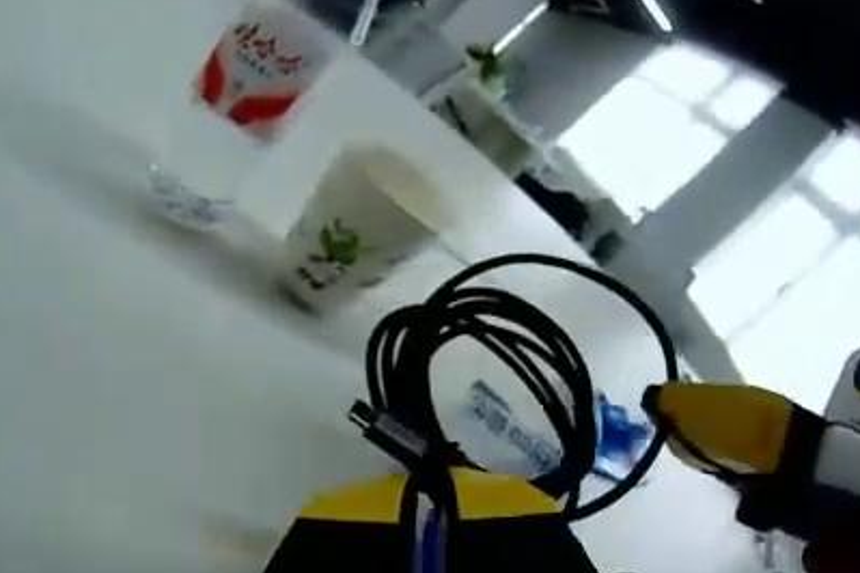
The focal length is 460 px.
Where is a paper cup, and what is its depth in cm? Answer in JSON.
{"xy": [373, 212], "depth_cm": 20.5}
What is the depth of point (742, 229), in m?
2.365
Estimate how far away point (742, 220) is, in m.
2.385
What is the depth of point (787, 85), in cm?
238.6
